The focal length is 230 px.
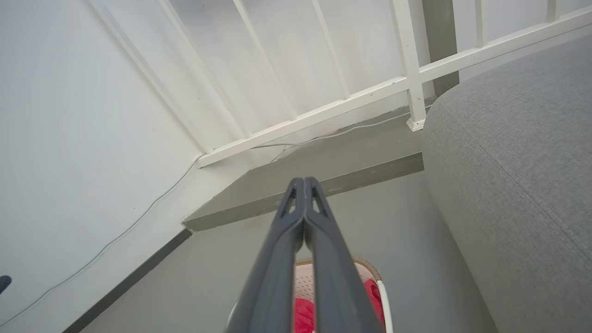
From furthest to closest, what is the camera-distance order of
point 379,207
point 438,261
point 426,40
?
1. point 426,40
2. point 379,207
3. point 438,261

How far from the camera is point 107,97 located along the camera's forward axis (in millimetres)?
702

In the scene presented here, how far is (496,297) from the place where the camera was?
258mm

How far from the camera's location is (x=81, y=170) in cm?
70.0

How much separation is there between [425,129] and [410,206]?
254 mm

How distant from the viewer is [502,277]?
0.23 meters

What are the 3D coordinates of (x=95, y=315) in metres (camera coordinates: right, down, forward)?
(-0.756, 0.555, 0.804)

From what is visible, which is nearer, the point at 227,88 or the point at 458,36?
the point at 458,36

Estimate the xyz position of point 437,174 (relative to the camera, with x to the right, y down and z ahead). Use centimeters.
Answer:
(24.4, 1.3, 39.2)

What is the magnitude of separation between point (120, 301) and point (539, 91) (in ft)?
4.13

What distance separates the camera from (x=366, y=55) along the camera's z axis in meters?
0.85

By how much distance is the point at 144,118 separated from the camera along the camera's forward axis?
0.77 metres

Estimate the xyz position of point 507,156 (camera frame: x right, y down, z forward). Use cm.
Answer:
(22.9, -1.2, 24.1)

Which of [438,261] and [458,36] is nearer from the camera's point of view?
[438,261]

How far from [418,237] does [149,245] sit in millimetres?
940

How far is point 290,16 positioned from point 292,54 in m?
0.13

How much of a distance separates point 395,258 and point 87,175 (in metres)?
0.94

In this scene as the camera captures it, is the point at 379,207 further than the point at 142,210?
No

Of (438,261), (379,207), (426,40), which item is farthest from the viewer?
(426,40)

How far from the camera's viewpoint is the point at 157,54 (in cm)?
75.7

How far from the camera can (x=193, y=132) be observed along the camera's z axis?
0.85 meters

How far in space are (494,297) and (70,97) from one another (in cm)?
106.3

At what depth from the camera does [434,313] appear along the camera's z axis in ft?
1.34
